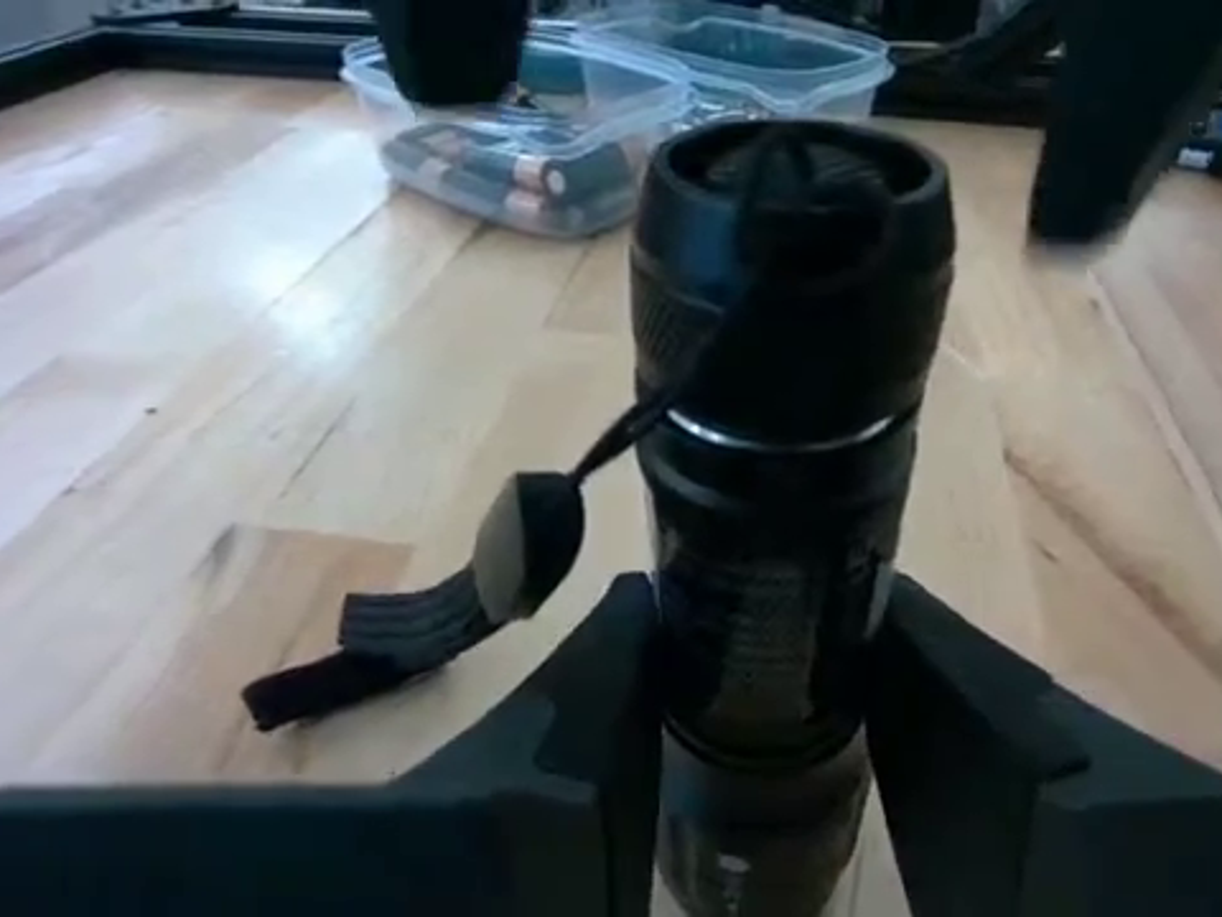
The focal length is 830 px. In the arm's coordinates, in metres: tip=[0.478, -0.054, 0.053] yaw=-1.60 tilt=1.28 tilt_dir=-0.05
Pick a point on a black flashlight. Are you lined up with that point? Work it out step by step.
Black flashlight: at (787, 436)
Where the gripper would land, going straight down: (763, 610)
Error right in the image ≈ -0.004 m
Error up in the image ≈ -0.022 m (measured in the arm's xy plane; from this camera angle, the point appears above the landing spot)
Image right, in the arm's axes = (cos(yaw), sin(yaw)) = (cos(-1.60), sin(-1.60)) = (-0.029, -1.000)
Image up, in the arm's axes = (-sin(yaw), cos(yaw)) = (1.000, -0.029)
Move = error right * image right + error up * image up = -0.004 * (-0.029, -1.000) + (-0.022) * (1.000, -0.029) = (-0.022, 0.005) m
Target = tip + move = (0.478, -0.054) + (-0.022, 0.005) = (0.456, -0.049) m
Length of the move = sqrt((-0.022)^2 + 0.005^2) = 0.023 m
Lined up (within 0.02 m)? 0.023 >= 0.02, so no
